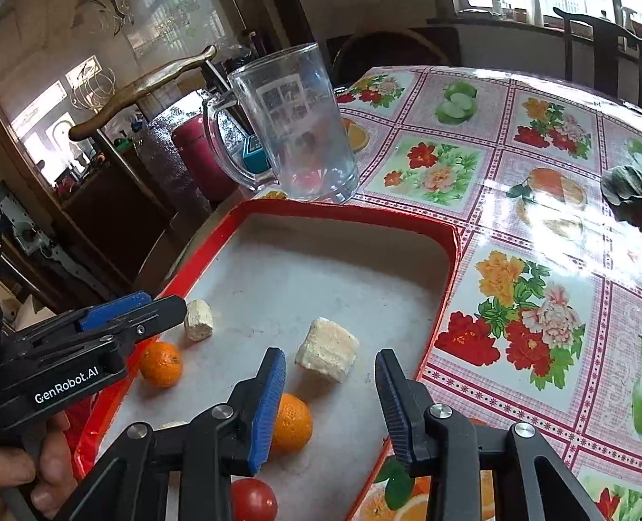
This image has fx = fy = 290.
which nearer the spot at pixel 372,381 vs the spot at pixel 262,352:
The spot at pixel 372,381.
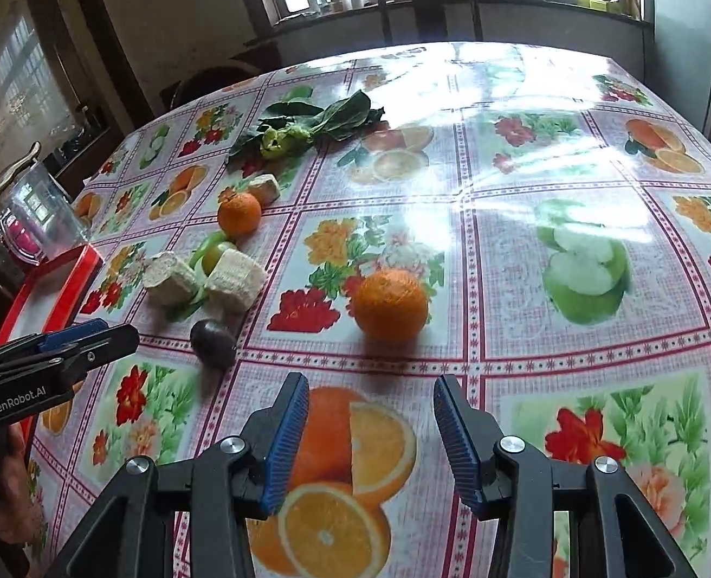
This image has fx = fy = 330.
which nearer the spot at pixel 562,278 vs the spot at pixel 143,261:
The spot at pixel 562,278.
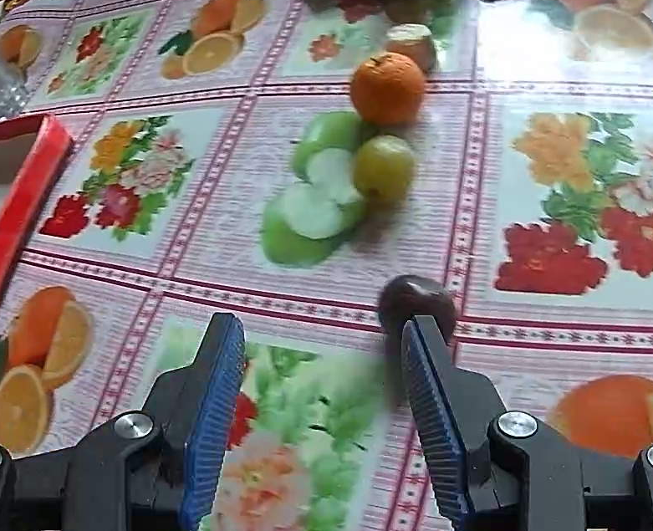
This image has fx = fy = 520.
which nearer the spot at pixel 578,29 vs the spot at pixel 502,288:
The spot at pixel 502,288.
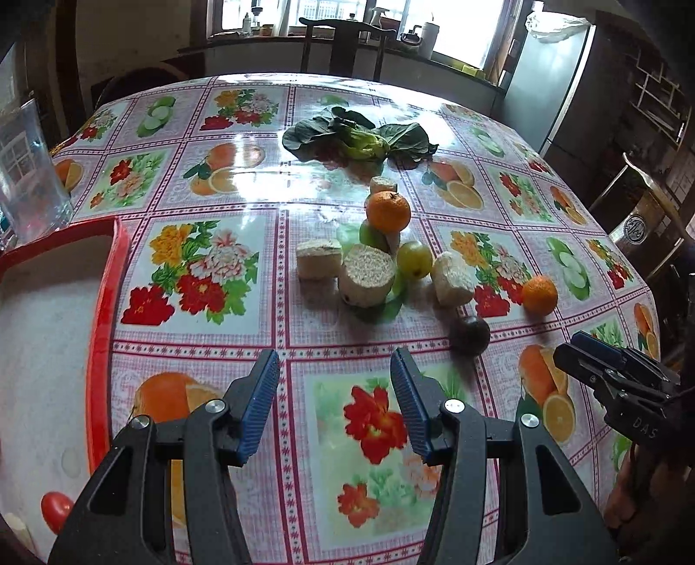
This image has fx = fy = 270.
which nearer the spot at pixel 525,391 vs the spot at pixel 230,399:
The spot at pixel 230,399.
